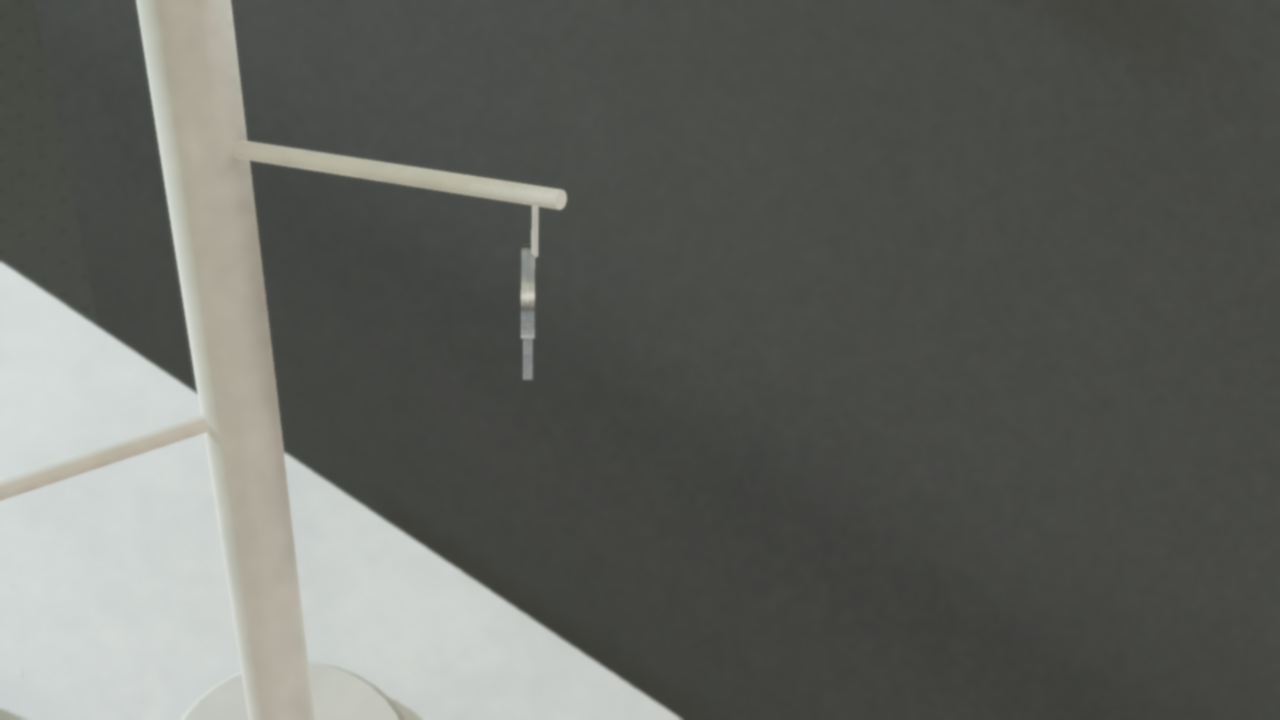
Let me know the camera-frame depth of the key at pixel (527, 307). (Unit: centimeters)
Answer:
76 cm
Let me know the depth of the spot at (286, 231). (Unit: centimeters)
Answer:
135 cm
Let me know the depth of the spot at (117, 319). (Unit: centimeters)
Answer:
155 cm
